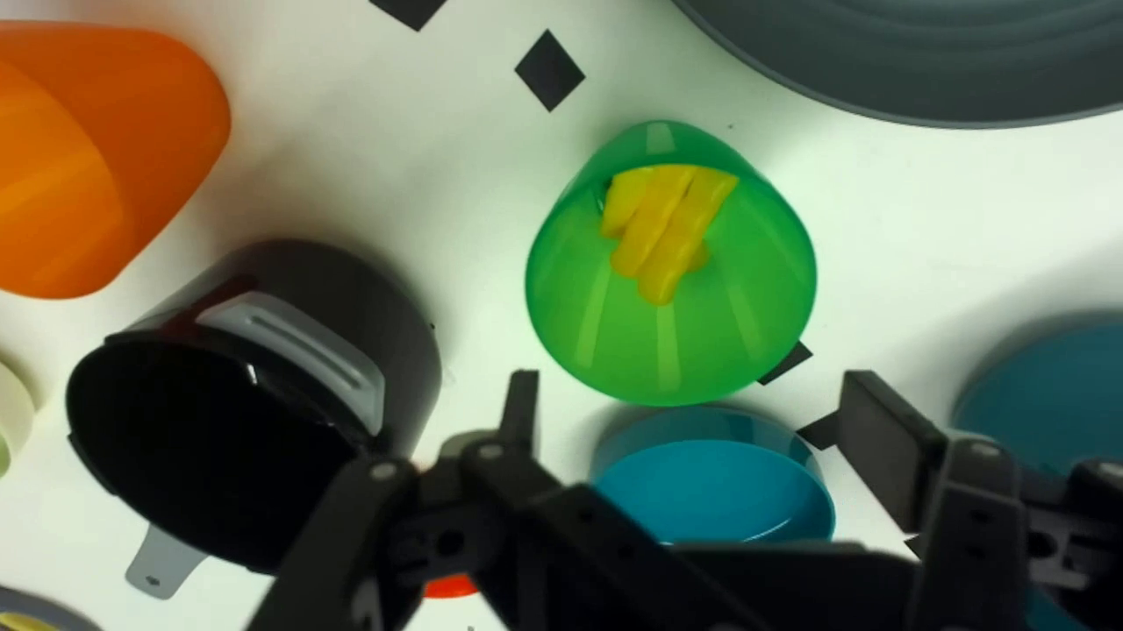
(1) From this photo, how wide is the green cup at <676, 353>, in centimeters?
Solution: Around 7.8 centimeters.
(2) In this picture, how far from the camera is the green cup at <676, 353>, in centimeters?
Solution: Around 21.0 centimeters.
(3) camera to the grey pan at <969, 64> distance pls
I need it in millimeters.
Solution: Around 196 millimeters.
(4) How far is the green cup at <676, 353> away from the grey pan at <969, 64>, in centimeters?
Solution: Around 12.5 centimeters.
